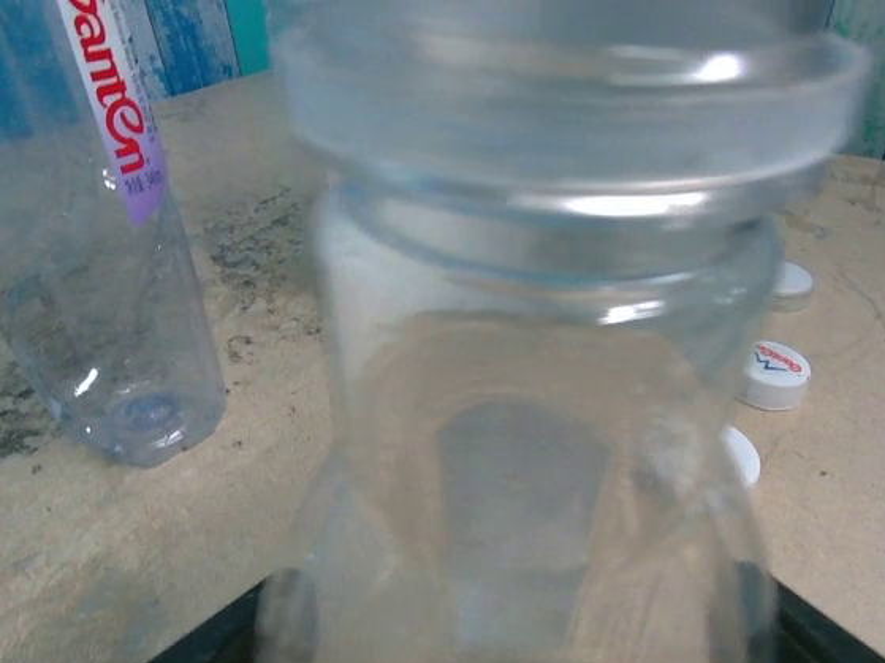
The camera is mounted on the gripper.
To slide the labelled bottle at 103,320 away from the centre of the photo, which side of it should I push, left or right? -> right
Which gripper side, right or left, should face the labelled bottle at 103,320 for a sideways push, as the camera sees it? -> left
